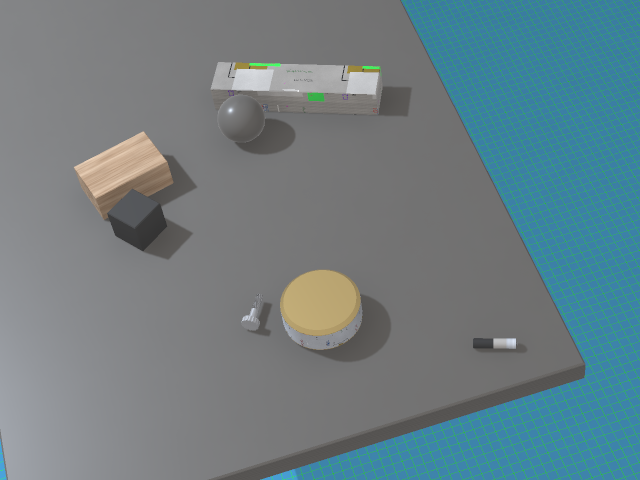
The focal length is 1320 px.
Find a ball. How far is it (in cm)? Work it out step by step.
Position in the image: (241, 118)
Edges: (217, 119), (264, 119)
Apparent size = 264 - 217 = 47 px
Real size ≈ 5.5 cm
Distance = focal length × real size / apparent size = 1320 × 5.5 / 47 = 154.5 cm
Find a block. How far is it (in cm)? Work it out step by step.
Position in the image: (137, 219)
Edges: (119, 201), (155, 237)
Apparent size = √((155 - 119)² + (237 - 201)²) = 51 px
Real size ≈ 5.7 cm
Distance = focal length × real size / apparent size = 1320 × 5.7 / 51 = 147.5 cm
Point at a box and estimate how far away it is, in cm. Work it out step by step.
Position in the image: (301, 87)
Edges: (211, 86), (381, 90)
Apparent size = √((381 - 211)² + (90 - 86)²) = 170 px
Real size ≈ 20.5 cm
Distance = focal length × real size / apparent size = 1320 × 20.5 / 170 = 159.2 cm
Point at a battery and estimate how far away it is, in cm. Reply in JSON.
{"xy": [494, 343], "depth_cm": 135.2}
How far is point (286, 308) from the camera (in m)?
1.38
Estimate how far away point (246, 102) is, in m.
1.54
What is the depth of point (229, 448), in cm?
132.1
